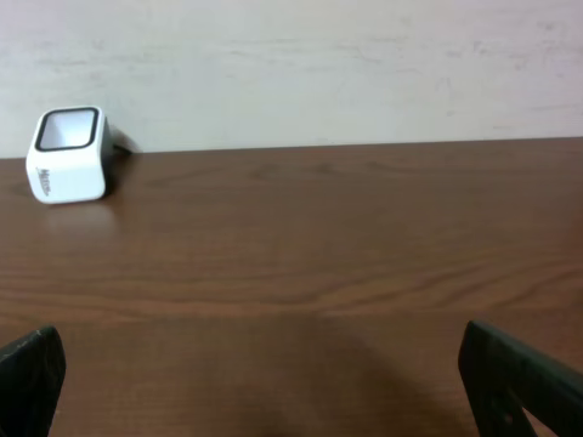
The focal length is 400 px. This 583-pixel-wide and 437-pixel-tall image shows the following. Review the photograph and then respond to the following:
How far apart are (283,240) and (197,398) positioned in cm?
18.8

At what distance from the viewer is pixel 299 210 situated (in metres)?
0.460

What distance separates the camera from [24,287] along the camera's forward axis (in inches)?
13.48

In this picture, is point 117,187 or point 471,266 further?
point 117,187

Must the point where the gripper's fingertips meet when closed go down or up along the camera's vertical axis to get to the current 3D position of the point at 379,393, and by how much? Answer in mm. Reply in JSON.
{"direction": "down", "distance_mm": 82}

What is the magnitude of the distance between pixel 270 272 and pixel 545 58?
1.690 feet

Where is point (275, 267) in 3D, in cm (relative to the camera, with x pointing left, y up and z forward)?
(1.6, -4.7, 37.4)

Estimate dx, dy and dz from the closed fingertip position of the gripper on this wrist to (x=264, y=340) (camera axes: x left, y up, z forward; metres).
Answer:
(0.013, -0.059, 0.206)

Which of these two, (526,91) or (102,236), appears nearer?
(102,236)

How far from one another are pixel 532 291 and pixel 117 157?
552mm

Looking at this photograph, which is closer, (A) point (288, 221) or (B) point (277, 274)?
(B) point (277, 274)

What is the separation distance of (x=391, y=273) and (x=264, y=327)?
13.1 centimetres

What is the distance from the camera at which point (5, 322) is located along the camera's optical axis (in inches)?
12.09

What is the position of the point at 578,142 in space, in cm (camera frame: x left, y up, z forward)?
(-43.7, 11.6, 63.8)

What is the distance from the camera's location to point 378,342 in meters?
0.302

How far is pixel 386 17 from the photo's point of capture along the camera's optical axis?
21.04 inches

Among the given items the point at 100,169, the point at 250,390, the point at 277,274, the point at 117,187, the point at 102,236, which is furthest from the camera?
the point at 117,187

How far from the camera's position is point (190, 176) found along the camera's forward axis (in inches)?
20.95

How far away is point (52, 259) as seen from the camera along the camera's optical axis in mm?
377

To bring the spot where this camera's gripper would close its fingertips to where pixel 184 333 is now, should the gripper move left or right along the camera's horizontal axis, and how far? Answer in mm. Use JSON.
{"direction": "left", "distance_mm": 76}

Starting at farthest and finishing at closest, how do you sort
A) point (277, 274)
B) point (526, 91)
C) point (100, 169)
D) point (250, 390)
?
point (526, 91) → point (100, 169) → point (277, 274) → point (250, 390)

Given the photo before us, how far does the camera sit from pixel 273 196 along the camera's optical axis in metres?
0.488

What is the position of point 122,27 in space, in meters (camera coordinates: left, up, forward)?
(0.227, 0.257, 0.507)

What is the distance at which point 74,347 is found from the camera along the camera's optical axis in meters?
0.288

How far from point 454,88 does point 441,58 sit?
0.162ft

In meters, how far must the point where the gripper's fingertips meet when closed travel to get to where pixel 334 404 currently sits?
0.188

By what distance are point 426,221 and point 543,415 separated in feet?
1.263
